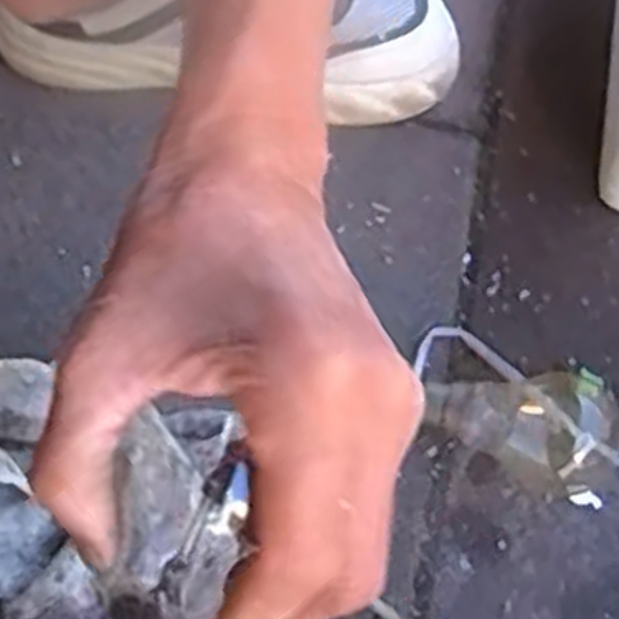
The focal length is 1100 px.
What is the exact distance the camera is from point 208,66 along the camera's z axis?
0.294 m

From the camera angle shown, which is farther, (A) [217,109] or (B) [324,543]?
(A) [217,109]

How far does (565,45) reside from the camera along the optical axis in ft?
2.072

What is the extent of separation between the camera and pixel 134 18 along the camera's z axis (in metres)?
0.575

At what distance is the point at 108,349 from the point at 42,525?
230 mm

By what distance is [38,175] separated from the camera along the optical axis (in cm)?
59.5

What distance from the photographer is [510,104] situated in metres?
0.611

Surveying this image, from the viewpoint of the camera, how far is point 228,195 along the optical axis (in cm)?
27.6

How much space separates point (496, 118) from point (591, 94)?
2.28 inches

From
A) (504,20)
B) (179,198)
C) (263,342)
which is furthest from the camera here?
(504,20)

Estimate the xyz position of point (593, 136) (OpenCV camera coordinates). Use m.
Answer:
(0.158, -0.096, 0.600)

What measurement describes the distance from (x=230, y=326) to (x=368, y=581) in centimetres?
7.0

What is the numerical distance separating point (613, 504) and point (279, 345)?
313 millimetres

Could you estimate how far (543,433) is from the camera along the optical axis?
50.5 centimetres

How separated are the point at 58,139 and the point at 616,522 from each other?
1.161 ft

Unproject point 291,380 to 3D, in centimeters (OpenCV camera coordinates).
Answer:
(-0.4, 1.6, 24.1)

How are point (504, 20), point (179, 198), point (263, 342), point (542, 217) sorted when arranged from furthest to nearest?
point (504, 20)
point (542, 217)
point (179, 198)
point (263, 342)

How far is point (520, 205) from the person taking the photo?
0.578 m

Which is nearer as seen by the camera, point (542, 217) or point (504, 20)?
point (542, 217)

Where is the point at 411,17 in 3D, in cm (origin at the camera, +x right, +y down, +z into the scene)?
(5.5, -15.6, 58.3)

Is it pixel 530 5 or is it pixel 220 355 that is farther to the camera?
pixel 530 5

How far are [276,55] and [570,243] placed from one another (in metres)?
0.308

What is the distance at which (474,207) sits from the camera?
577 millimetres
